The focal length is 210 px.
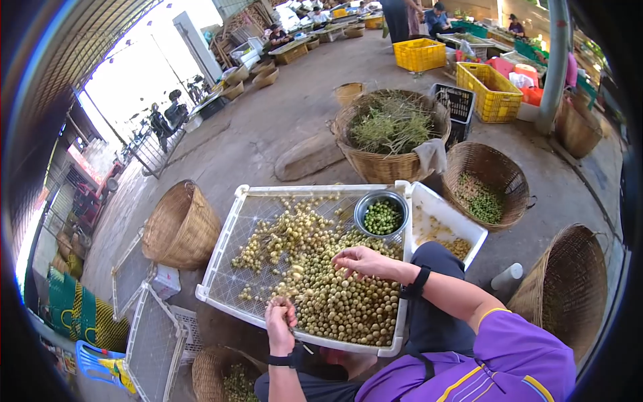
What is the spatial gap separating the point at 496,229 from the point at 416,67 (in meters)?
1.997

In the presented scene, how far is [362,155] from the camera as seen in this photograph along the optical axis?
0.812 metres

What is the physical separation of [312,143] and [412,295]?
4.507ft

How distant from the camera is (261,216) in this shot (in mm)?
901

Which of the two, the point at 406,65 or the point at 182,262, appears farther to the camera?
the point at 406,65

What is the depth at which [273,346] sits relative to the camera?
12.47 inches

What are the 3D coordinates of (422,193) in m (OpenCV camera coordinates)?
(0.488, -0.030, 0.918)

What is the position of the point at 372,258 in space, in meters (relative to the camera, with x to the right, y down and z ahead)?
(0.102, 0.121, 0.402)

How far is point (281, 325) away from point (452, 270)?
1.351ft

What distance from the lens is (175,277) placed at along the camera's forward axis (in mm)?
1274

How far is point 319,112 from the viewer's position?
194.8 centimetres

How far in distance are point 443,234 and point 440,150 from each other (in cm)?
41.3

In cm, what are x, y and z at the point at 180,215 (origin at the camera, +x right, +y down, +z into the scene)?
(-113.9, 13.5, 137.3)

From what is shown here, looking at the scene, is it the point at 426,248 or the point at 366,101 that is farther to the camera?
the point at 366,101

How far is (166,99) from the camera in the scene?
410.5 centimetres

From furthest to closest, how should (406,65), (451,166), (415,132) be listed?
(406,65), (451,166), (415,132)

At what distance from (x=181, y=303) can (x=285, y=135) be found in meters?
1.690

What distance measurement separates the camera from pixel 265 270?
748 mm

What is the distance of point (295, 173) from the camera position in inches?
55.87

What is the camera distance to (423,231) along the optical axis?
91.8 centimetres

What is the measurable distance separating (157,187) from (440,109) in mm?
3671

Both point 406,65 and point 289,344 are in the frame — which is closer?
point 289,344

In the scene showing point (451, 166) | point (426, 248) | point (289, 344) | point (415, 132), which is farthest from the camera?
point (451, 166)
